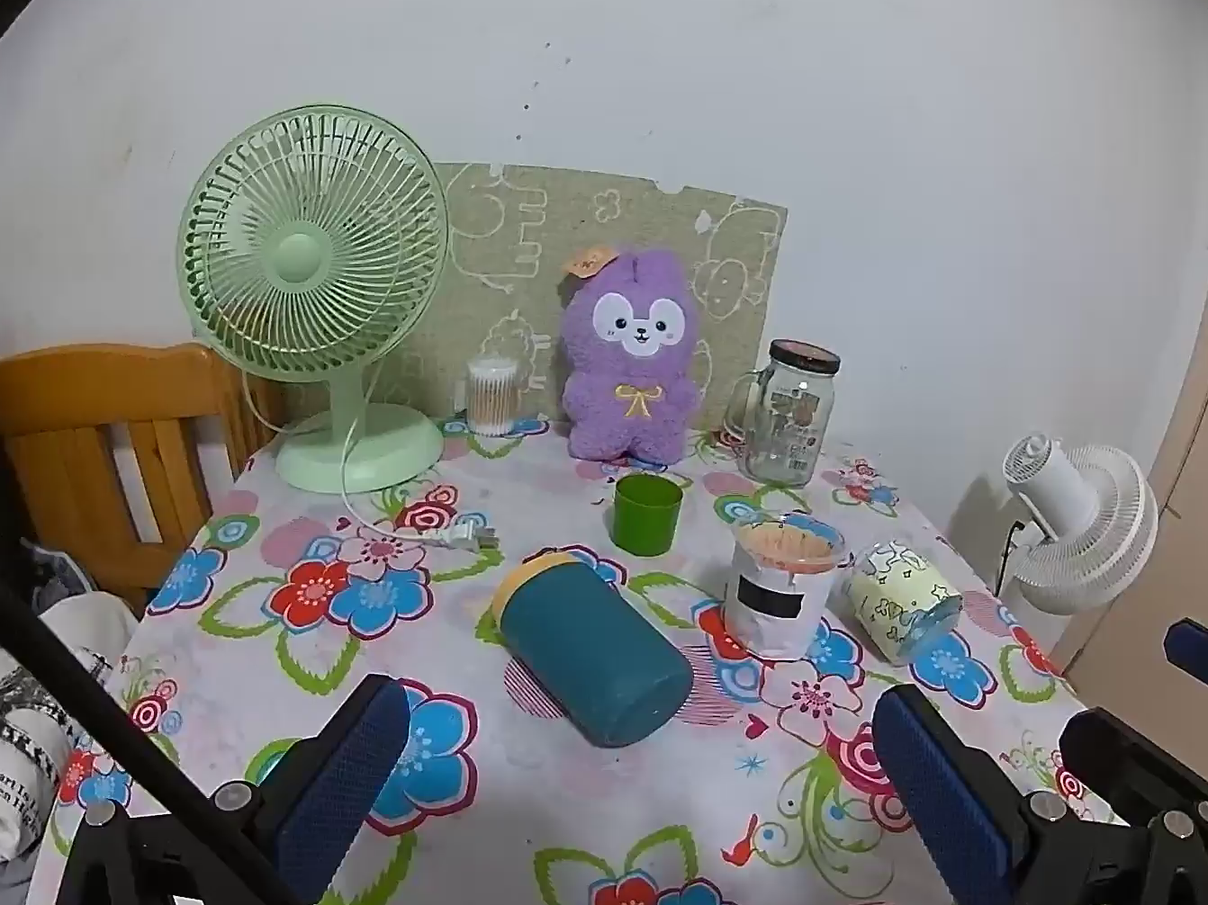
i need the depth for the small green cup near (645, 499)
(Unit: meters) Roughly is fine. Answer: 0.44 m
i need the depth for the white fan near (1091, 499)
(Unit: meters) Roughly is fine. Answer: 0.61 m
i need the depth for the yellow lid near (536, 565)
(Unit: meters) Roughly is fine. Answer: 0.31 m
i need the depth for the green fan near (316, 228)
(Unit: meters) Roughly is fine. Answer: 0.28 m
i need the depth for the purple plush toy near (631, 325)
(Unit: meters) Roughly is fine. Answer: 0.51 m
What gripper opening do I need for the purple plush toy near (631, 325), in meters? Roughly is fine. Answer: 0.12 m
